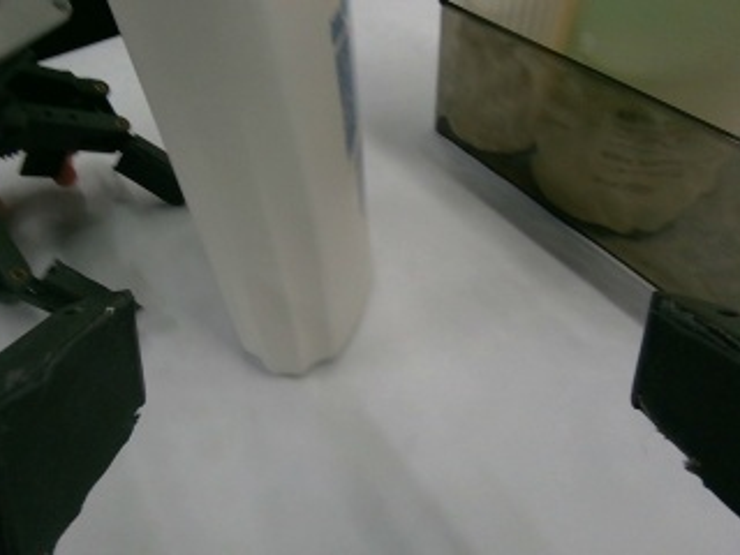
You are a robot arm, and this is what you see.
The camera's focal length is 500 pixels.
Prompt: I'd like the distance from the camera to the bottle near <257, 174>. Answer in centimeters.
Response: 13.7 centimeters

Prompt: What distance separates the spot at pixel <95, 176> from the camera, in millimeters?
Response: 291 millimeters

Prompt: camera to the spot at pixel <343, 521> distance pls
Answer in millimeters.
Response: 170 millimeters

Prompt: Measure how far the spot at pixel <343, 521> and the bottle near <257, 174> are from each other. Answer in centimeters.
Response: 11.8 centimeters

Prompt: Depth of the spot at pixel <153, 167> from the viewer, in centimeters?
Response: 25.4 centimeters

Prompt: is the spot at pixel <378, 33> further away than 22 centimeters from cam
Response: Yes

